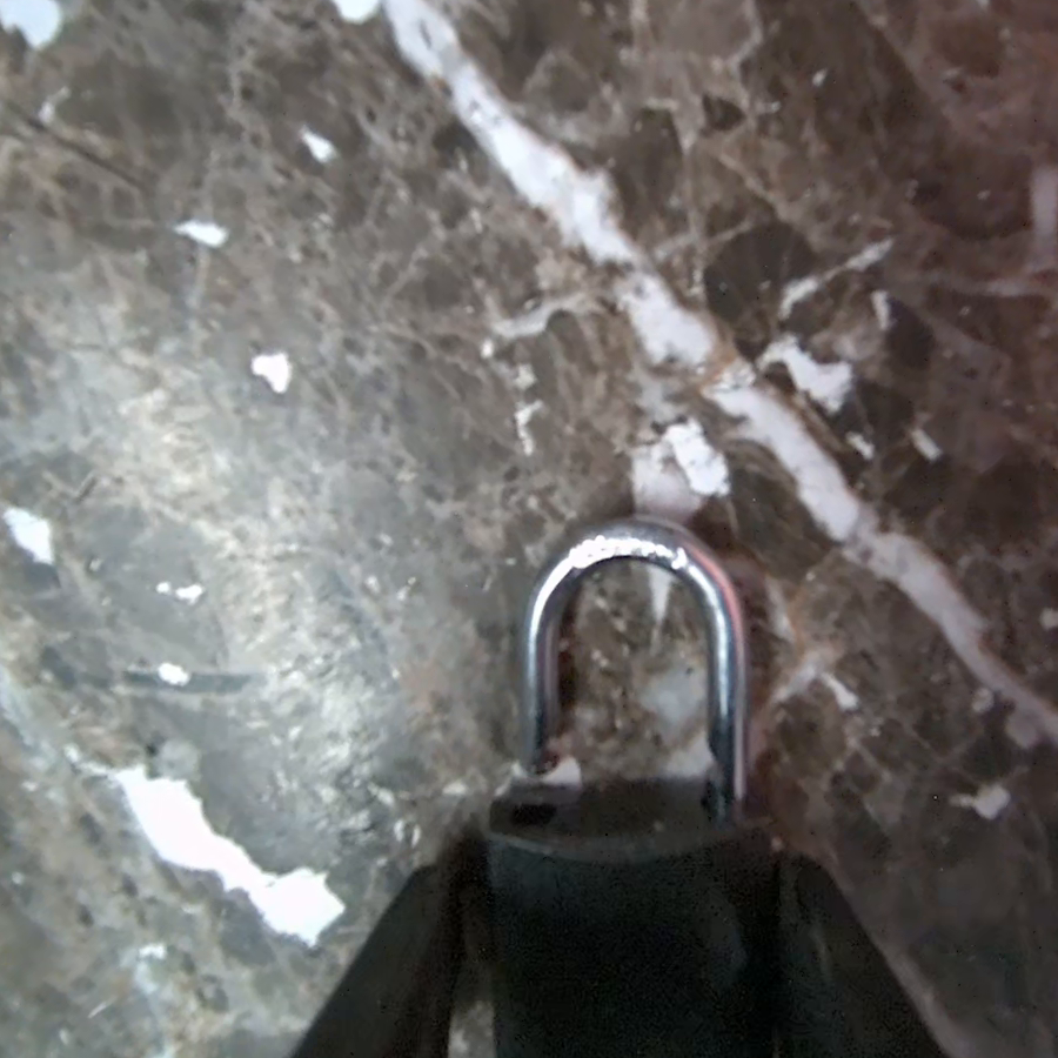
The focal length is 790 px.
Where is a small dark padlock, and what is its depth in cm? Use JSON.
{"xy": [630, 875], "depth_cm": 8.5}
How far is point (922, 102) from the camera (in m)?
0.092
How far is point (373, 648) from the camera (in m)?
0.095
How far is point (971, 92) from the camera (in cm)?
9.2
